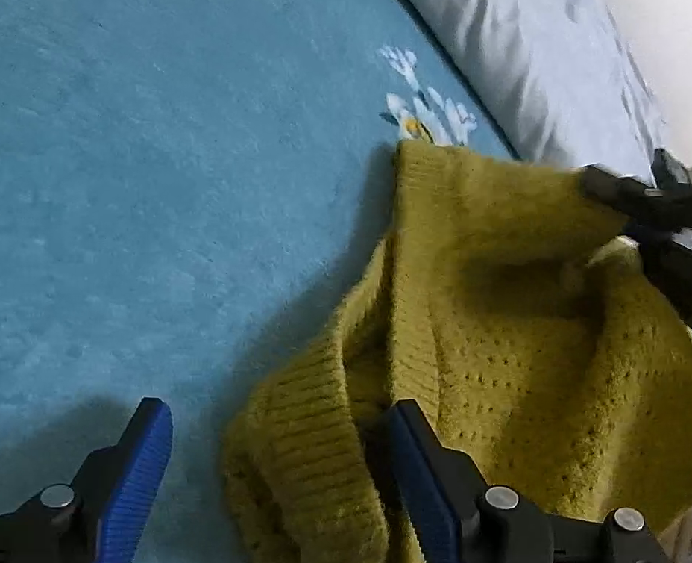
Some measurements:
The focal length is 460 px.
Does the blue floral blanket located at (6, 134) lie beyond 0.16 m of the camera? Answer unknown if you can't see it. -> nope
From the camera, how far is the olive-yellow knit sweater located at (476, 358)? (in m) Round it. Answer unknown if you can't see it. -> Somewhere near 0.18 m.
Could you check if the point at (45, 464) is closer to the camera than 0.23 m? -> yep
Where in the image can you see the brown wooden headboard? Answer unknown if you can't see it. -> unknown
